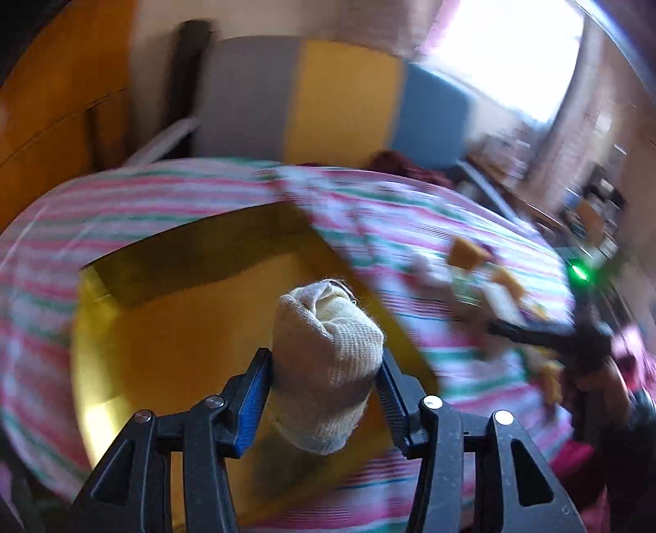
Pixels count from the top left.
rolled beige sock visible? -> yes
The open box near (172, 328) is how far from the camera? I need it in mm. No need to be exact. -> 222 millimeters
Quick one: depth of the surface at (238, 264)? I need it in mm. No need to be exact. -> 289 millimeters
